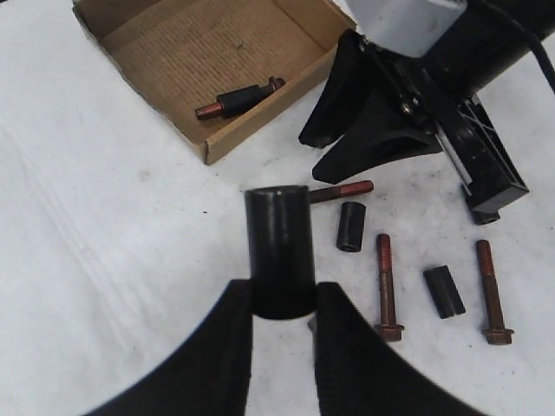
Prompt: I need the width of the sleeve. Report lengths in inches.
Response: 0.7 inches

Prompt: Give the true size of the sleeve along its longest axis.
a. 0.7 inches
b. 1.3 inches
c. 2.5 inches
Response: b. 1.3 inches

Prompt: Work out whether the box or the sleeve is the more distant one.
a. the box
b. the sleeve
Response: a. the box

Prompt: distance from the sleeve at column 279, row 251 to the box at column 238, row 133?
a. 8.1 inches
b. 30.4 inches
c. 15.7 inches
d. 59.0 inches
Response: a. 8.1 inches

